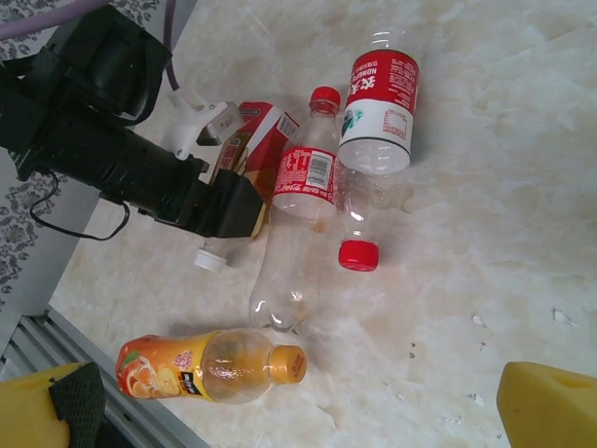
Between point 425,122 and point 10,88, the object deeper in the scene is point 425,122.
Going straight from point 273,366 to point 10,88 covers 10 inches.
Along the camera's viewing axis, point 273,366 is 12 inches out.
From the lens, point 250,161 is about 16 inches away.
